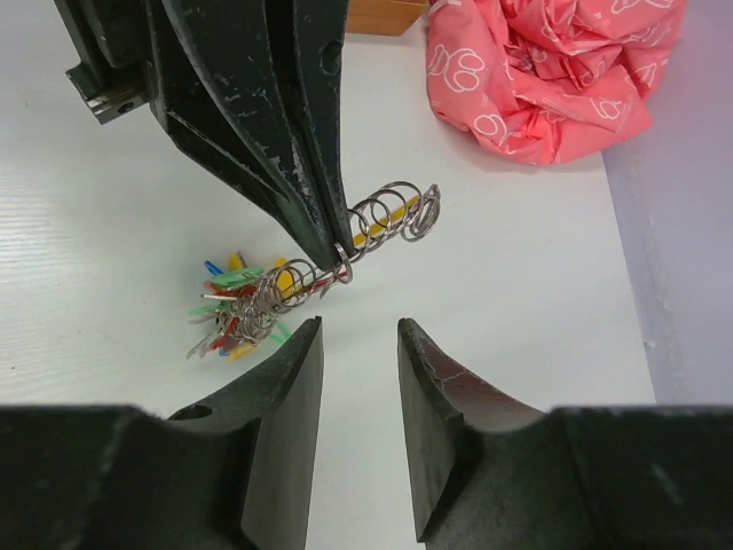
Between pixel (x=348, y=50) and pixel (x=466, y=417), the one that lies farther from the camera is pixel (x=348, y=50).
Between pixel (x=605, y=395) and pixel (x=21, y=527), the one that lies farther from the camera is pixel (x=605, y=395).
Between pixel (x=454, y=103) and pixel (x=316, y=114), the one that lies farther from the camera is pixel (x=454, y=103).
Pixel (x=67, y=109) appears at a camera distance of 28.7 cm.
